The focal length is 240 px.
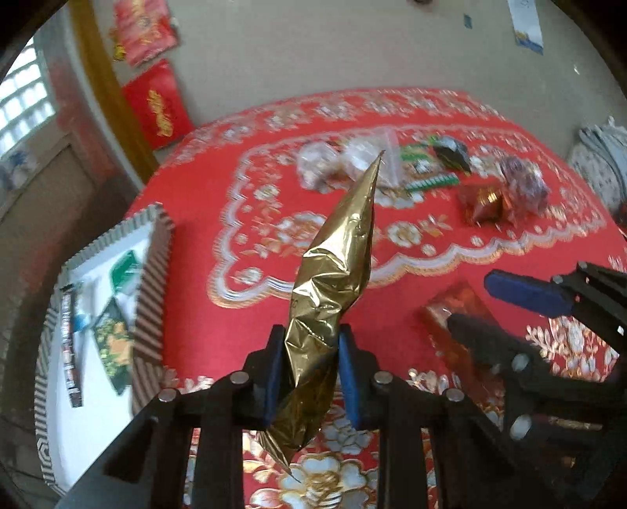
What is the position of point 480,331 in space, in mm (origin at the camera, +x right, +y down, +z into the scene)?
(76, 28, 85)

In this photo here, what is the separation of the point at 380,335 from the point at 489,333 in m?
0.074

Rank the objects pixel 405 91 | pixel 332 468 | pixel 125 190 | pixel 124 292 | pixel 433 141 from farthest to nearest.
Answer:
pixel 125 190 > pixel 405 91 > pixel 433 141 > pixel 124 292 > pixel 332 468

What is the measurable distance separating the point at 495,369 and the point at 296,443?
9.3 cm

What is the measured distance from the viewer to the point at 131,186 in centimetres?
55.2

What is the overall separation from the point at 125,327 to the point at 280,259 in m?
0.161

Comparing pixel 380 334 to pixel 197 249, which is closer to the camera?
pixel 380 334

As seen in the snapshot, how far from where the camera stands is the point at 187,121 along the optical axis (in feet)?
1.671

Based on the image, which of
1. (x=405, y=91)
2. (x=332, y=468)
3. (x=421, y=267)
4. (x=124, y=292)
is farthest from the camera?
(x=405, y=91)

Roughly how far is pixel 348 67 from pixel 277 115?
26.1cm

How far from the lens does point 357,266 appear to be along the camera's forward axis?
0.389ft

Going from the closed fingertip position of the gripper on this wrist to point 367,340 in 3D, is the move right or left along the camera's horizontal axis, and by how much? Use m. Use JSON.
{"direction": "right", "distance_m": 0.037}

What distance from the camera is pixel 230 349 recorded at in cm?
15.7

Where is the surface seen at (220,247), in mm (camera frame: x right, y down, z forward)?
(-85, -21, 218)

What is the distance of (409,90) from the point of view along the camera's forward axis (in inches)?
18.32

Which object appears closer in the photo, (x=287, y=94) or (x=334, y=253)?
(x=334, y=253)

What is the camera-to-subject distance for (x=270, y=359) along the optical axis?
9.0cm

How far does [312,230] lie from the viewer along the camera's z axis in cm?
20.9

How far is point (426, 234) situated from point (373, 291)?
2.95 inches

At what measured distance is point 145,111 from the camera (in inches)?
18.12

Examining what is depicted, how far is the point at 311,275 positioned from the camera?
11.8 cm

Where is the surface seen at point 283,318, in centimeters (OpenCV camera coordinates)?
(-1.8, 3.4, 16.5)

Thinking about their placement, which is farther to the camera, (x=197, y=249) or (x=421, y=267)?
(x=197, y=249)

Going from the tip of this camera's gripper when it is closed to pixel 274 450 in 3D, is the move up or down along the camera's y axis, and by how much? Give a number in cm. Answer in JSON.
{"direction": "down", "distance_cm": 4.6}

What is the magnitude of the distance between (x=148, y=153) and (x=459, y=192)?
792mm

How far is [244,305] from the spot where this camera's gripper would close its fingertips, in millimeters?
67

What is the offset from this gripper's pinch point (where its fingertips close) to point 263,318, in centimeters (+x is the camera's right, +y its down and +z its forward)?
(-3.3, 0.0, 3.7)
